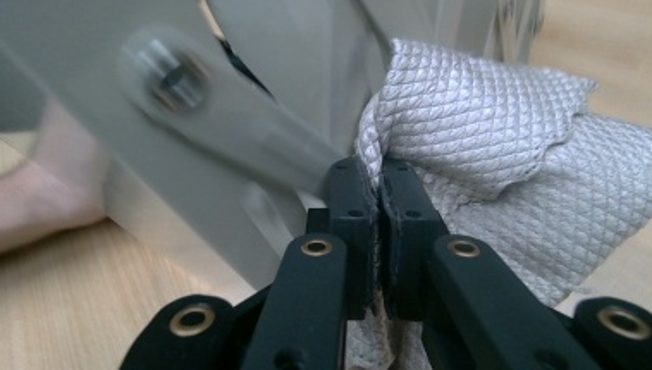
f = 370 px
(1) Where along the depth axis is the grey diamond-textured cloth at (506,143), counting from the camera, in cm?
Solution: Approx. 10.4 cm
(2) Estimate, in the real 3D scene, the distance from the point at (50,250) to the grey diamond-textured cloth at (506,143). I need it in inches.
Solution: Approx. 11.2 in
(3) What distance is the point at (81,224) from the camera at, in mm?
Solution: Approx. 240 mm
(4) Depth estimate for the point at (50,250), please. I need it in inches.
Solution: Approx. 10.0 in
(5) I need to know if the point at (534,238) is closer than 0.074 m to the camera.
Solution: No
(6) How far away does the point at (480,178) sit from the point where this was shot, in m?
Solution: Approx. 0.107 m
